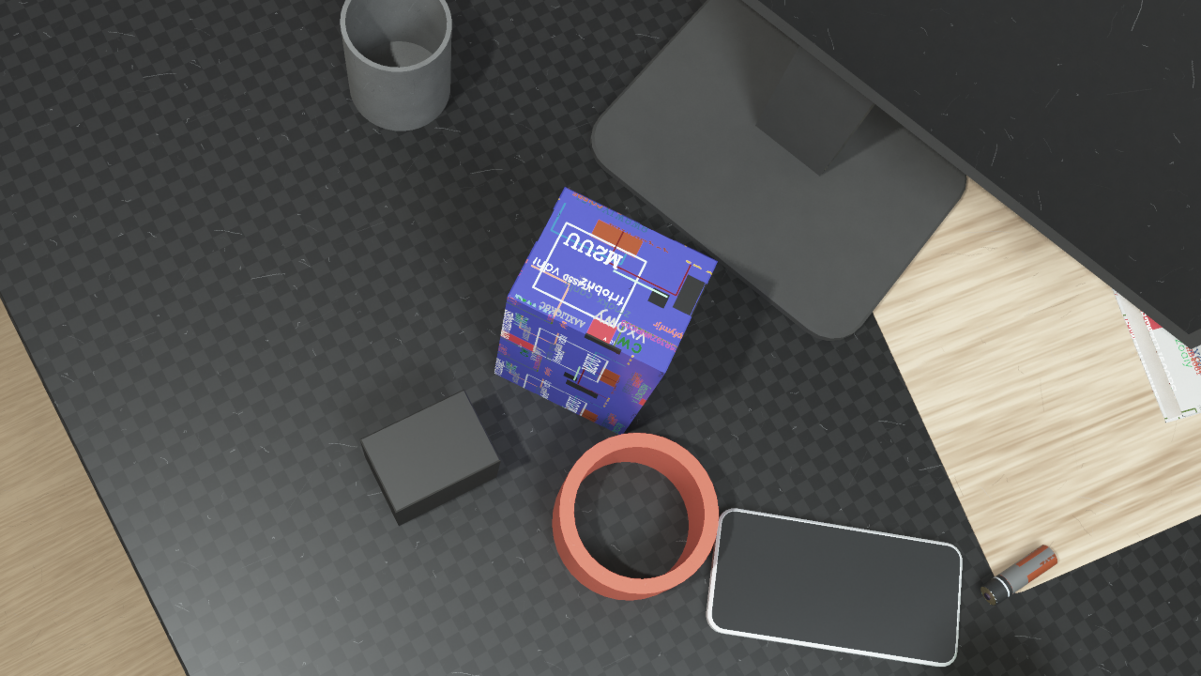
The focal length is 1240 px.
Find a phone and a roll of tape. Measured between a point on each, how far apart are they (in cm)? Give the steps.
Phone: at (835, 588), depth: about 75.6 cm
Roll of tape: at (681, 479), depth: about 74.8 cm
Difference across the image: about 11.6 cm
Depth difference = 75.6 - 74.8 = 0.8 cm
Distance = sqrt(difference across the image^2 + depth difference^2) = sqrt(11.6^2 + 0.8^2) = 11.6 cm
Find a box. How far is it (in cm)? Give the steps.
Pixel: (431, 456)
Opposite edges: (378, 483), (484, 429)
Size in the image = sqrt((484 - 378)^2 + (483 - 429)^2) = 119 px
Real size: about 6.6 cm
Depth = focal length * real size / size in the image = 1240 * 6.6 / 119 = 68.8 cm
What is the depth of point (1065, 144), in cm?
63.0
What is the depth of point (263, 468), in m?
0.742
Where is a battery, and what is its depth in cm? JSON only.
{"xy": [1019, 575], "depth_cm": 76.6}
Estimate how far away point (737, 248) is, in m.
0.808
